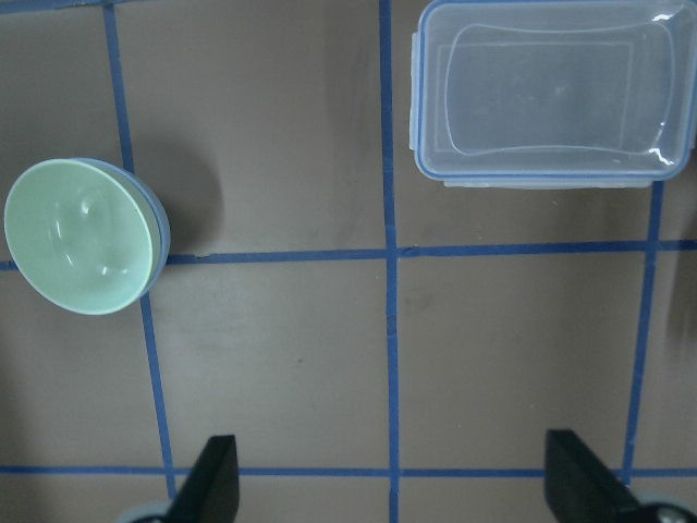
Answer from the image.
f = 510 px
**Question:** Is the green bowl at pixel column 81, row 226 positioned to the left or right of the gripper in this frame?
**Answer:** Left.

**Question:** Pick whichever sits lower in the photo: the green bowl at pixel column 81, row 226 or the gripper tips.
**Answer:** The gripper tips.

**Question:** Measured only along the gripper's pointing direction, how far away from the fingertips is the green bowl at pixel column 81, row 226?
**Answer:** Approx. 32.5 cm.

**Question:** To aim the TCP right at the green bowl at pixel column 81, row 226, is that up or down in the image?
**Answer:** Up.

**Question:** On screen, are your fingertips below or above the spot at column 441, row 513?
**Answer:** Above.

